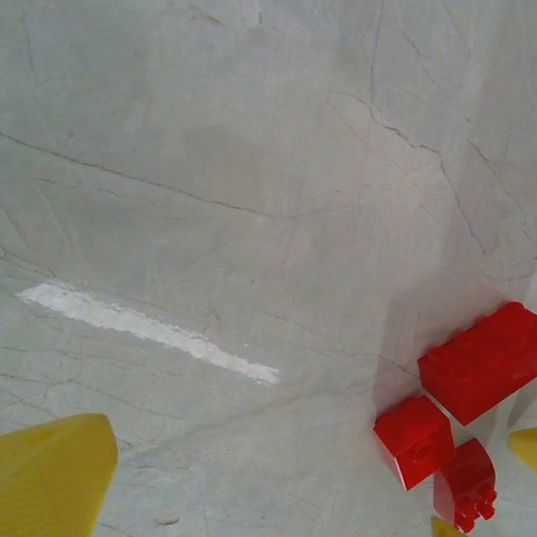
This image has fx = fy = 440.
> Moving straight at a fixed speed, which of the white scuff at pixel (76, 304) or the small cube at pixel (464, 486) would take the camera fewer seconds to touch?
the white scuff
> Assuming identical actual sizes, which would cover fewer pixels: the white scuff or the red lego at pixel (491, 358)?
the red lego
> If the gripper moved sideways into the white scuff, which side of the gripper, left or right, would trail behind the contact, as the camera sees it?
right
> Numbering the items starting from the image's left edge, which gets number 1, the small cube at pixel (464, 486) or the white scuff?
the white scuff
